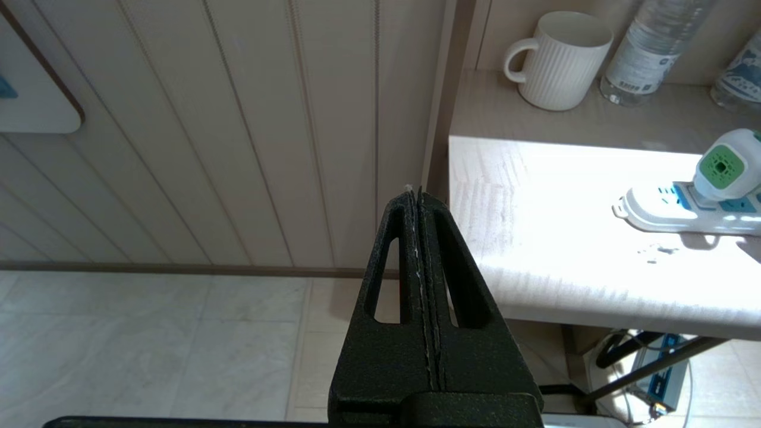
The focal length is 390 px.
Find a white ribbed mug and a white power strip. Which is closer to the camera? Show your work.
White ribbed mug: pixel (566, 46), depth: about 48.1 cm
White power strip: pixel (662, 208), depth: about 43.5 cm
Comparison: 43.5 < 48.1
Closer to the camera: white power strip
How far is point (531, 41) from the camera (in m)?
0.50
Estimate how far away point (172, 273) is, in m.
1.27
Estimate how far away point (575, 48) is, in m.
0.48
